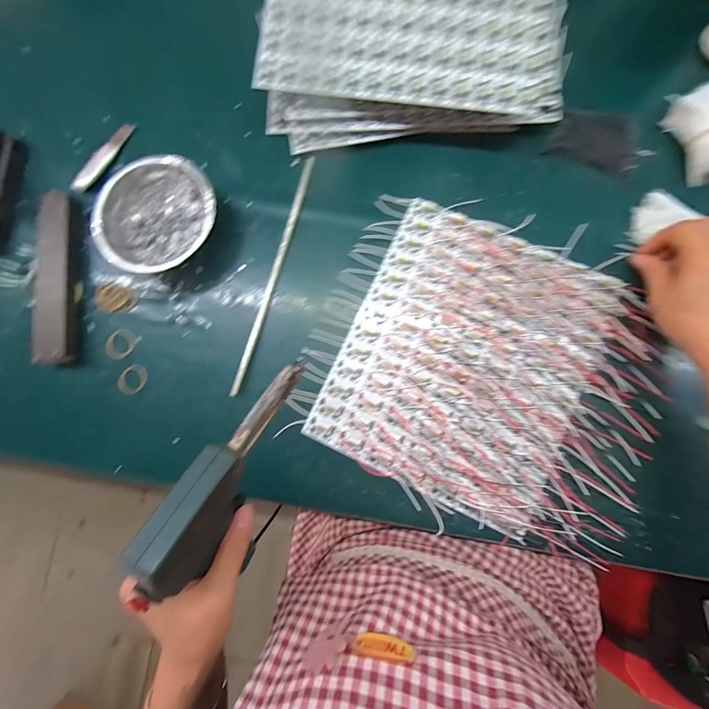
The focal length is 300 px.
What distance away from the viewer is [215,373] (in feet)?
1.100

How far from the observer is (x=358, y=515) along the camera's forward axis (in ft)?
1.048

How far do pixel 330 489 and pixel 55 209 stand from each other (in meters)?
0.436

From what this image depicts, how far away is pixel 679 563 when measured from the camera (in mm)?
288

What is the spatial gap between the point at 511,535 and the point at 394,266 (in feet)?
0.982

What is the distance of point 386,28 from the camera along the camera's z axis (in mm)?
312

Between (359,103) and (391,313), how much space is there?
0.746 feet

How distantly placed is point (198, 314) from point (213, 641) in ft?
0.963

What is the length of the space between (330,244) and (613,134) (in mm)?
339

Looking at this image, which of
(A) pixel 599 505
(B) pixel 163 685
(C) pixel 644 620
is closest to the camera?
(B) pixel 163 685

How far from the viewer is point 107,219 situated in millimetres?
328

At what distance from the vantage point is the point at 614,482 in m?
0.302

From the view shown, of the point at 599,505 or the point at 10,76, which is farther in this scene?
the point at 10,76

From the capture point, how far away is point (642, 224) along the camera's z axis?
32.9 centimetres

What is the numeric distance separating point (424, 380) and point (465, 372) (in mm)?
43

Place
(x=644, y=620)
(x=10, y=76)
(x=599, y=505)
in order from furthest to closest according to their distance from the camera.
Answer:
(x=10, y=76)
(x=644, y=620)
(x=599, y=505)

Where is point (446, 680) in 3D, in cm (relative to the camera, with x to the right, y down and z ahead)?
(5.6, 20.0, 18.7)

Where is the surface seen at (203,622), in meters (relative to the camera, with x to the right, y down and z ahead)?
(-0.106, 0.188, 0.213)

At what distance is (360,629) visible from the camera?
218 mm

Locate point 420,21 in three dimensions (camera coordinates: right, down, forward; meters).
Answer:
(0.067, -0.340, 0.310)

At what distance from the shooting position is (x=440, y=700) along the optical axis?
0.179 meters

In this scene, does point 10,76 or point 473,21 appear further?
point 10,76

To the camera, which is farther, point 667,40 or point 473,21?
point 667,40
